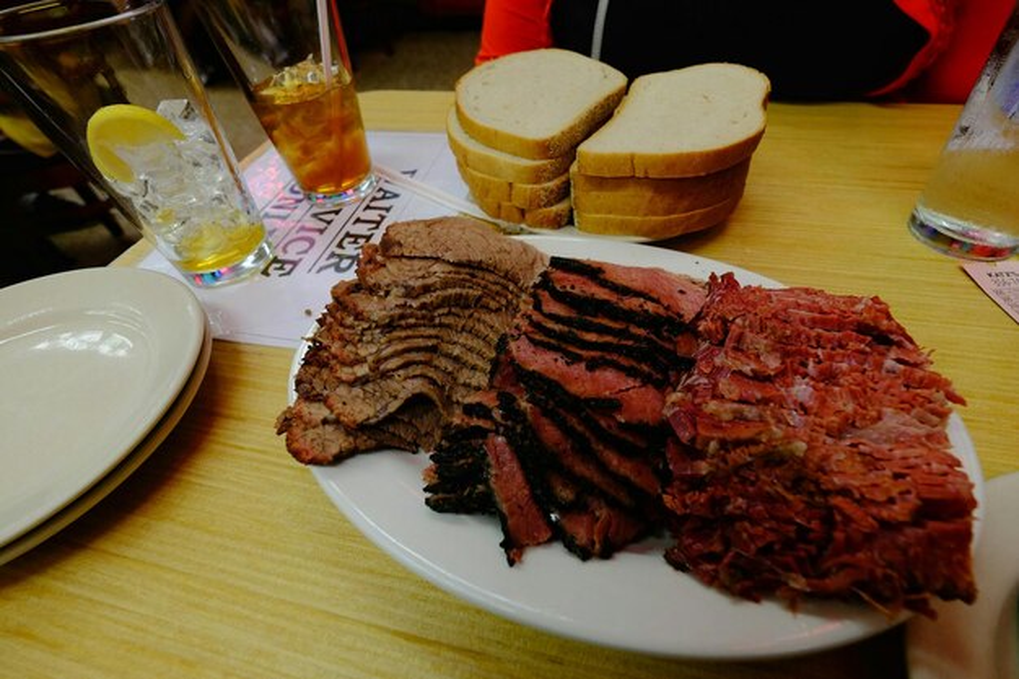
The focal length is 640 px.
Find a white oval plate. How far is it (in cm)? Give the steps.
Location: (575, 583)
Edges: (316, 476), (902, 617)
Size in the image = sqrt((902 - 316)**2 + (617 - 476)**2) = 603 px
Real size ~ 25.0 cm
Depth = focal length * real size / size in the image = 640 * 25.0 / 603 = 26.5 cm
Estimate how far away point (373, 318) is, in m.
0.364
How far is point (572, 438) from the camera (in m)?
0.301
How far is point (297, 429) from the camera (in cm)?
33.1
